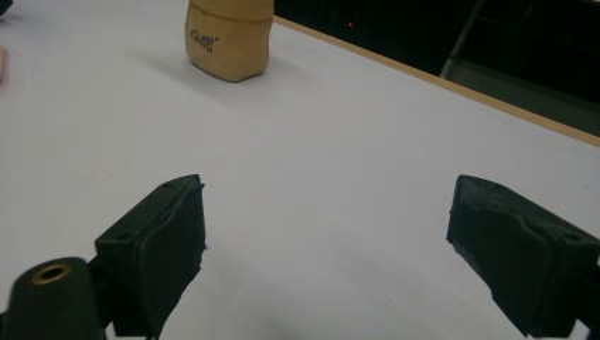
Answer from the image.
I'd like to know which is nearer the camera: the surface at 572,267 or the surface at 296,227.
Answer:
The surface at 572,267.
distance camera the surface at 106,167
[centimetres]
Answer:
Roughly 18.6 cm.
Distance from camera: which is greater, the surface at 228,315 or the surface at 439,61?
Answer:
The surface at 439,61.
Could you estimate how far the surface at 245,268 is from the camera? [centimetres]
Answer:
Roughly 15.1 cm.
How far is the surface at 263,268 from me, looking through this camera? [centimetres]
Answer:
Roughly 15.3 cm.
